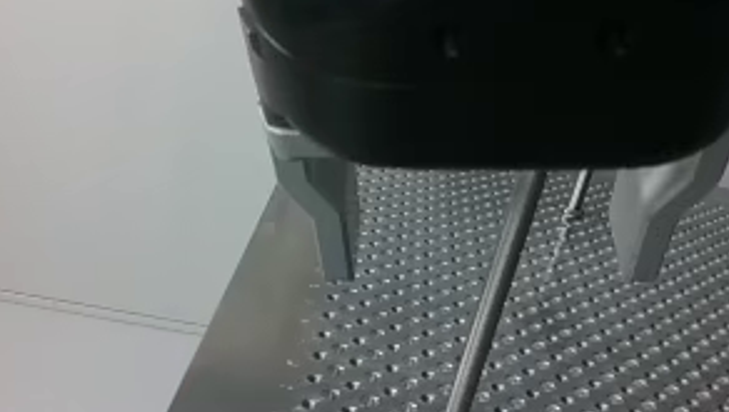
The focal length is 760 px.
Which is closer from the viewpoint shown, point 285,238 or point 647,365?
point 647,365

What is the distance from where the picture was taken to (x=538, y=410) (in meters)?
0.401

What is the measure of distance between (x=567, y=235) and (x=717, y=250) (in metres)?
0.145

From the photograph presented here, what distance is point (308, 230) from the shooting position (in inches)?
21.23

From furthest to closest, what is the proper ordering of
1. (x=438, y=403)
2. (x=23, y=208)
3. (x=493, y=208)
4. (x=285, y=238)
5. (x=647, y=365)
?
1. (x=23, y=208)
2. (x=493, y=208)
3. (x=285, y=238)
4. (x=647, y=365)
5. (x=438, y=403)

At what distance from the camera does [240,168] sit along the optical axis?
1.346 meters

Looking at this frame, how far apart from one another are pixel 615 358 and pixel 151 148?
1.042 m

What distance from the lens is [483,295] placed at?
328mm

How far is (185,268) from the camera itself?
1.449 metres

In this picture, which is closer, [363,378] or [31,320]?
[363,378]

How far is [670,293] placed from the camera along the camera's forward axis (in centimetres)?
55.3

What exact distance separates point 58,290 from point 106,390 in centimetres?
25.8

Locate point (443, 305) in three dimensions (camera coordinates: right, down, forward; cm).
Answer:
(5.0, 6.4, 48.1)

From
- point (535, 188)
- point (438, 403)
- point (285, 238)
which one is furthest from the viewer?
point (285, 238)

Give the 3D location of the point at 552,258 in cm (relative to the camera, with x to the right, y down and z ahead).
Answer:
(14.5, 4.0, 57.2)

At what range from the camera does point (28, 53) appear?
1.284 m

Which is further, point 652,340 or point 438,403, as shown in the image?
point 652,340

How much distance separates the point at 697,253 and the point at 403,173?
0.864ft

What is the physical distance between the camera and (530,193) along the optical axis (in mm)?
303

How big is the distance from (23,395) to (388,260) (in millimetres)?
991

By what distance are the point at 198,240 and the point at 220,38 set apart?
0.381 meters

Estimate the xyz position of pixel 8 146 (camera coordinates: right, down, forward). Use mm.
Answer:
(-602, -101, 1361)

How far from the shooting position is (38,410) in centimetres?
126.1
